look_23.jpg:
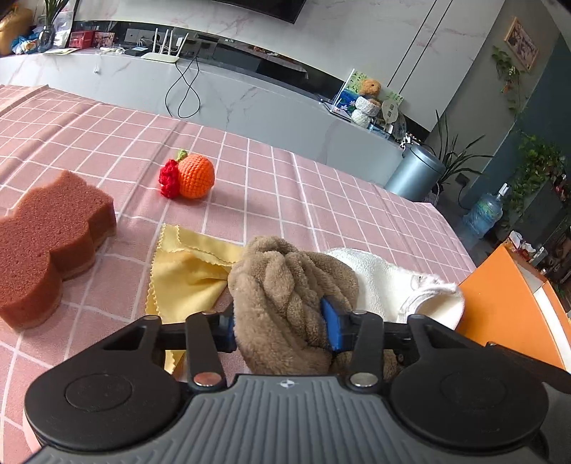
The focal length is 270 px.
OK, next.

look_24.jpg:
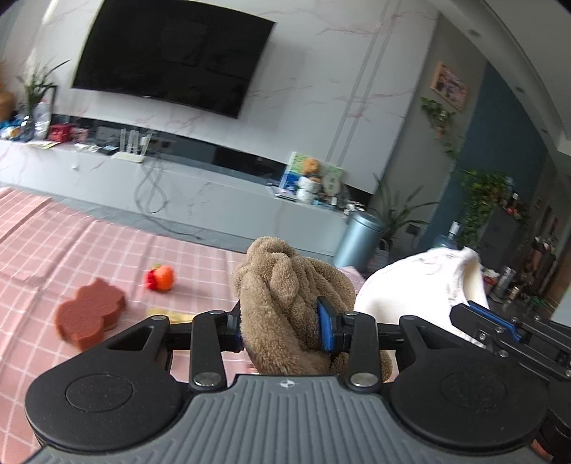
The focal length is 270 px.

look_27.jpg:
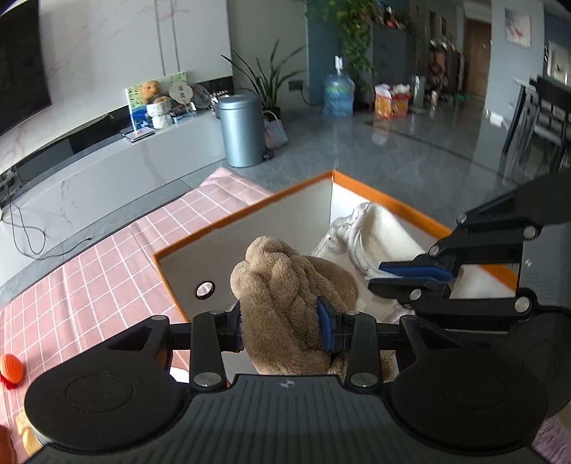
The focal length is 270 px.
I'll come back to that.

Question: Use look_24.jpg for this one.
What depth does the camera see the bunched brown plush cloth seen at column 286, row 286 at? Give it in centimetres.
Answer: 12.5

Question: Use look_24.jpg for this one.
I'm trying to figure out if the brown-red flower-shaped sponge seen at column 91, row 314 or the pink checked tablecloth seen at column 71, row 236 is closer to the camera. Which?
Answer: brown-red flower-shaped sponge

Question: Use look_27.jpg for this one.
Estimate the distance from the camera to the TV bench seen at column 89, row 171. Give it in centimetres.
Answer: 103.5

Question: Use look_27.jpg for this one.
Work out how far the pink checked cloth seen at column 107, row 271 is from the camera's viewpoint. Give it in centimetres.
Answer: 31.8

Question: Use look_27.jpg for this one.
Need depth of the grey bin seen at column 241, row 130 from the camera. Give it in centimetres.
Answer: 134.5

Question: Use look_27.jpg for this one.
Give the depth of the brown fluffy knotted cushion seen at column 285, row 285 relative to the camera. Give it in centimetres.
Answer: 12.3

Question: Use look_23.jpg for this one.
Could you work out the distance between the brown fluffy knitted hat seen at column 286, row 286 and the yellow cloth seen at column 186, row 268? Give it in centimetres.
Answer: 8.7

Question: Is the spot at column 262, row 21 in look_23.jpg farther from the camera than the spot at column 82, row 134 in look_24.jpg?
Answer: Nope

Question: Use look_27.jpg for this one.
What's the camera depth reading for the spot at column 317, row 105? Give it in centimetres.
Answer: 222.7

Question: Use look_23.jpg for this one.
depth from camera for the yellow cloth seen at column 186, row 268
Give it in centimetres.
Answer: 17.5

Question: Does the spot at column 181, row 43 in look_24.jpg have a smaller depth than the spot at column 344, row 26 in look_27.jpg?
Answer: Yep

